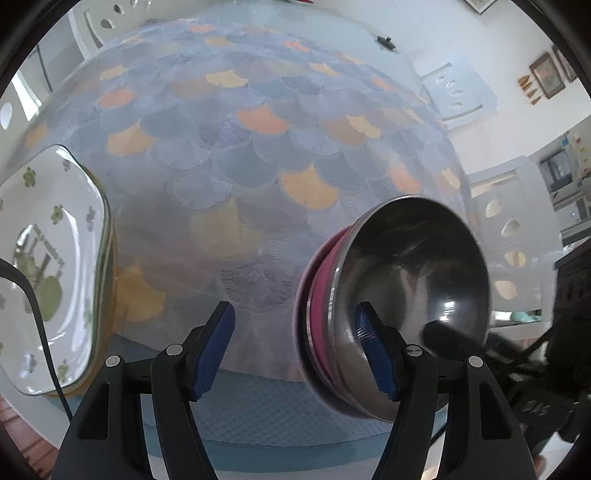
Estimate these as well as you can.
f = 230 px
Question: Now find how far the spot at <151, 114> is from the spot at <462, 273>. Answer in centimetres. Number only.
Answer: 31.6

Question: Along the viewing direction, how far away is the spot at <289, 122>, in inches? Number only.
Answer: 9.0

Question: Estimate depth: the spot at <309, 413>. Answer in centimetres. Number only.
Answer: 15.3

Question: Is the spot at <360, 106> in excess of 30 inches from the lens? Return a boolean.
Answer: False

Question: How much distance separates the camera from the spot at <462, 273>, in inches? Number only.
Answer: 4.8

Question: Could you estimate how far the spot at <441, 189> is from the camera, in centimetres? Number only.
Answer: 29.1

